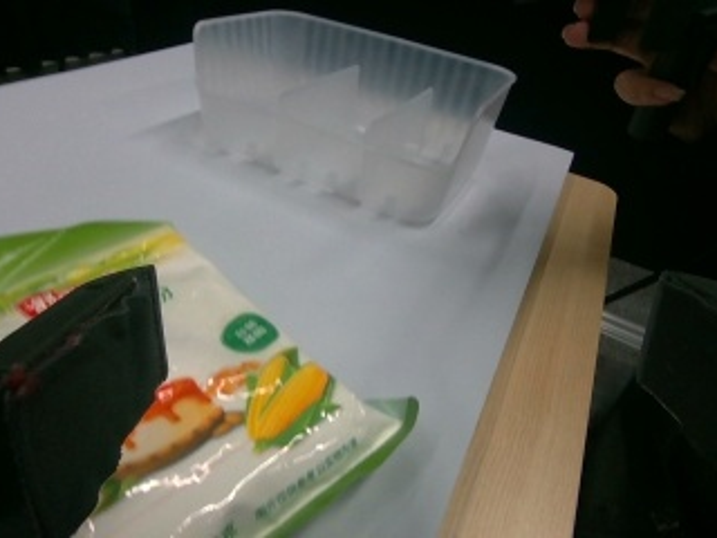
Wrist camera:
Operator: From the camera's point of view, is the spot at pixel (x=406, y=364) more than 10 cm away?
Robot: Yes.
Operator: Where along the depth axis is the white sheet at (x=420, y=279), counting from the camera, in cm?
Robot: Around 31.3 cm.
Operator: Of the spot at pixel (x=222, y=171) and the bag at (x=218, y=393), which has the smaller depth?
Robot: The bag at (x=218, y=393).
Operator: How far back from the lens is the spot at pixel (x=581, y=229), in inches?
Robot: Around 16.6 in.
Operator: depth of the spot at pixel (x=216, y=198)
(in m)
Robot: Around 0.353 m.
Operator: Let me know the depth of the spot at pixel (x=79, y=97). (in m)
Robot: Around 0.459 m.
